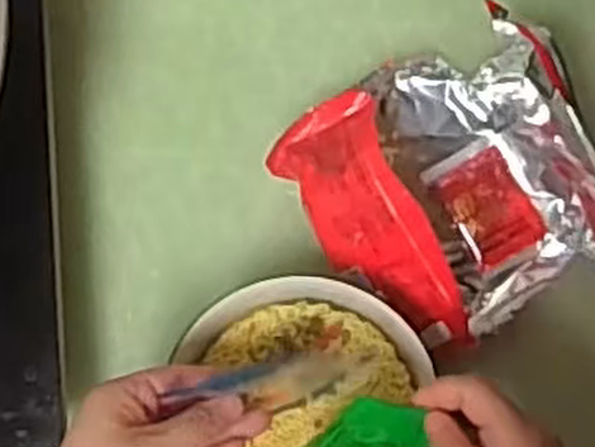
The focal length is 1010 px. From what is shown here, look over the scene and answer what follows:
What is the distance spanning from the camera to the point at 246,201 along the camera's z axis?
0.637m

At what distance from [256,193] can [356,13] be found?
13.0cm

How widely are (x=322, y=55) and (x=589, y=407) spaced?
27.7 cm

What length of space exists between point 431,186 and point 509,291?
0.263 feet

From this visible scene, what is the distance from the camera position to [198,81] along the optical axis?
64.1 cm

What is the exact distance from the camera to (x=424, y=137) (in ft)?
2.062

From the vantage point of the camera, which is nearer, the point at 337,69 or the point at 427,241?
the point at 427,241

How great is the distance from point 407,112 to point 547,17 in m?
0.108

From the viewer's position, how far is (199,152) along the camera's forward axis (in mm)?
640

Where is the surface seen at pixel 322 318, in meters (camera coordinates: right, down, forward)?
(0.014, 0.053, 0.562)

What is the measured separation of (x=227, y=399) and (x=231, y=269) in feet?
0.518

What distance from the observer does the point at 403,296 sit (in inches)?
22.85

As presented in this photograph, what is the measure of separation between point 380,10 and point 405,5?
16 mm

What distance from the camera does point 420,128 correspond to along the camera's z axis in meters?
0.629

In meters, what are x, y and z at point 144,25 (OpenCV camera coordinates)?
(-0.097, -0.126, 0.645)

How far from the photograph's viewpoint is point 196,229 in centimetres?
63.7

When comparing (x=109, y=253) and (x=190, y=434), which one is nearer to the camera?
(x=190, y=434)

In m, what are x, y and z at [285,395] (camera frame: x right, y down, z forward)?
(-0.006, 0.085, 0.500)

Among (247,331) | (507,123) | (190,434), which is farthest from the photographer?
(507,123)

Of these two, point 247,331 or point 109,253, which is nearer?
point 247,331

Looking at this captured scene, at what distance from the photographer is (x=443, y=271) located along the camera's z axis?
57.5cm

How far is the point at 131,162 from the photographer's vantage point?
0.636m

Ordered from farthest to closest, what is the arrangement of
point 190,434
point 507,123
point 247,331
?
point 507,123
point 247,331
point 190,434
